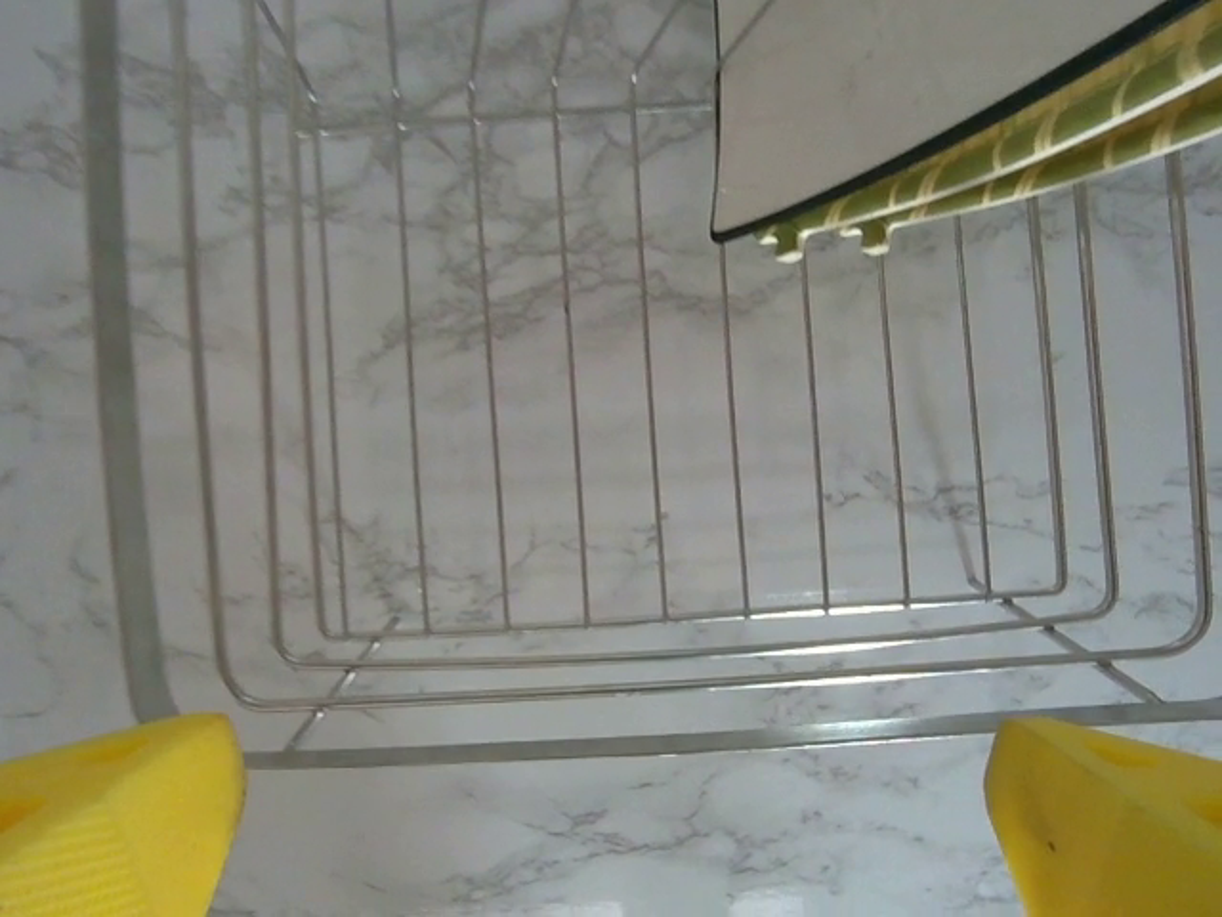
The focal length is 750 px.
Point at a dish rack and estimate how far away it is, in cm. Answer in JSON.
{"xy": [825, 621], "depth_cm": 30.4}
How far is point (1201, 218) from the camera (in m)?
0.305
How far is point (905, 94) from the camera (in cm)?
20.6
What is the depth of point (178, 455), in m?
0.310
